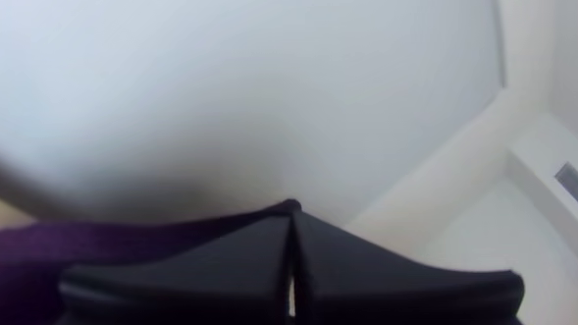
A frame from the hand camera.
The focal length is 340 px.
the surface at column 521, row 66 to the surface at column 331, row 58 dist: 96.0 centimetres
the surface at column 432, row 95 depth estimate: 100.1 centimetres
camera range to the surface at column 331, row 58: 75.9 centimetres
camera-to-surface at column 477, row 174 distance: 157.2 centimetres
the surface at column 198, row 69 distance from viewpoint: 64.8 centimetres
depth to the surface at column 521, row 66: 112.9 centimetres
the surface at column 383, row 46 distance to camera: 79.7 centimetres
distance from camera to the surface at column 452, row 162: 134.8 centimetres
